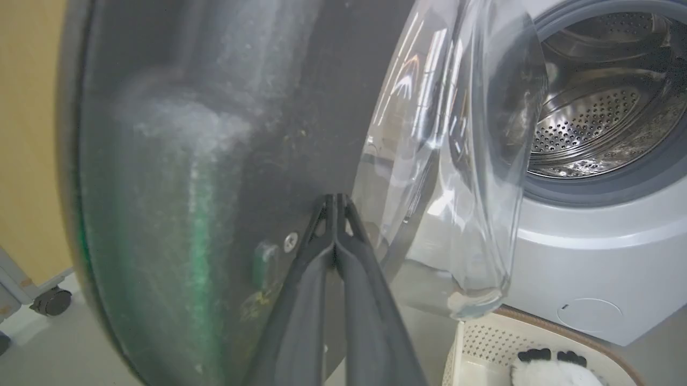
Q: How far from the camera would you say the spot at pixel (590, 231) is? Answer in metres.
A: 0.462 m
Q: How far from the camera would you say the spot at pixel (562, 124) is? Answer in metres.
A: 0.676 m
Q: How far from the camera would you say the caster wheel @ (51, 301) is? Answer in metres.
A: 0.573 m
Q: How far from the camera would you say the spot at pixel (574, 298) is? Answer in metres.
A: 0.527 m
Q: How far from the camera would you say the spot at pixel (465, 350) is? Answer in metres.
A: 0.523 m
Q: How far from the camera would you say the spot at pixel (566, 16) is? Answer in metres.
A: 0.341 m
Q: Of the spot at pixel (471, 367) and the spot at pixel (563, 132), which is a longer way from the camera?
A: The spot at pixel (563, 132)
